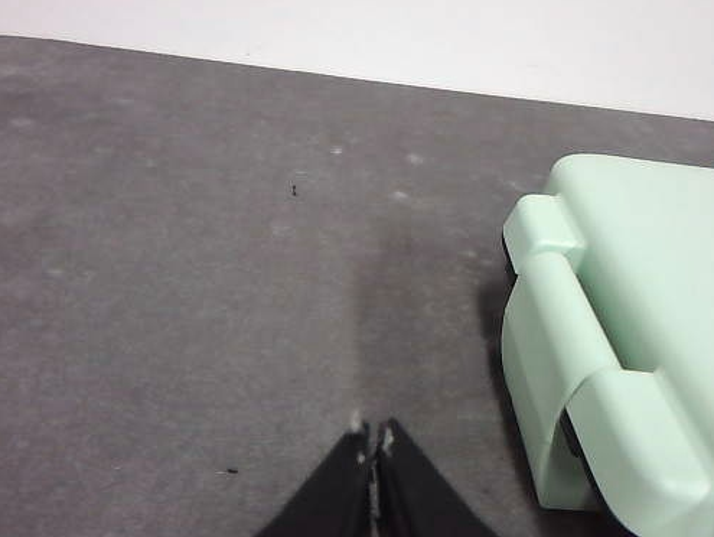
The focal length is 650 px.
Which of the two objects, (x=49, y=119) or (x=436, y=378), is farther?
(x=49, y=119)

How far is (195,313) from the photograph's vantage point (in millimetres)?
331

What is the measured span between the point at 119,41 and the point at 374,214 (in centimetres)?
40.3

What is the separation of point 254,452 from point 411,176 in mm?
292

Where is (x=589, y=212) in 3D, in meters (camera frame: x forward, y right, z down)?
(0.285, 0.101, -0.024)

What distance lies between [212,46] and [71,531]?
22.28 inches

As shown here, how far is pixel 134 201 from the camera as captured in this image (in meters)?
0.419

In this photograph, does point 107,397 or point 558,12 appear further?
point 558,12

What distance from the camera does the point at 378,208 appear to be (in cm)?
45.2

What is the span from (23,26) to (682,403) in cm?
71.0

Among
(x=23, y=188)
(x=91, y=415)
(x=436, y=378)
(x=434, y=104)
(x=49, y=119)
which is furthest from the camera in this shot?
(x=434, y=104)

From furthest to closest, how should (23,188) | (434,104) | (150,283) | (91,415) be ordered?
(434,104) → (23,188) → (150,283) → (91,415)

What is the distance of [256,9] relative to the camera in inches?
26.44

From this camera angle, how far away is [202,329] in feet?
1.056

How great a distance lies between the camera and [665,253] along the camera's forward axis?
0.256 m

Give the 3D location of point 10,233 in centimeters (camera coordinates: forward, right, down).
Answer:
(37.3, -19.2, -1.9)

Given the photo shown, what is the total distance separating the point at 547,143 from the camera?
0.599 meters

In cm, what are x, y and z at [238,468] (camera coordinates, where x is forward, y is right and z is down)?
(25.5, -4.6, 7.8)

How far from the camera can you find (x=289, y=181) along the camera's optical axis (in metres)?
0.473

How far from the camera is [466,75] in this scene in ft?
2.311

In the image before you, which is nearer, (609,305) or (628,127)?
(609,305)

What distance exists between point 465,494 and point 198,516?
0.333ft

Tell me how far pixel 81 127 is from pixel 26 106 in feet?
0.199
